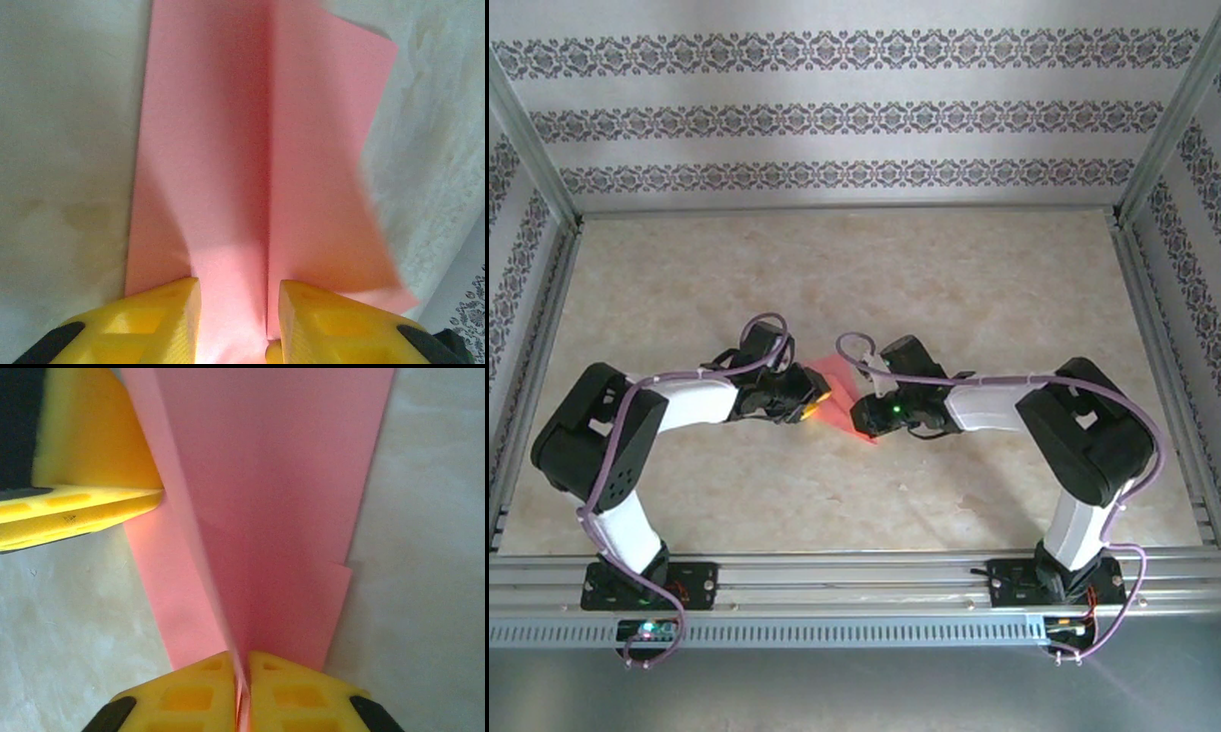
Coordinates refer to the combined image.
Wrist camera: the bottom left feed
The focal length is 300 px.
**Question:** remaining end effector advance to the paper at 288,519?
**Answer:** 1.8 cm forward.

**Question:** The paper at 288,519, relative to the gripper: left side or right side?
**Answer:** right

**Question:** Please tell me how far I should go up or down in the gripper frame to center on the paper at 288,519.
**Answer:** You need 4.2 cm up.

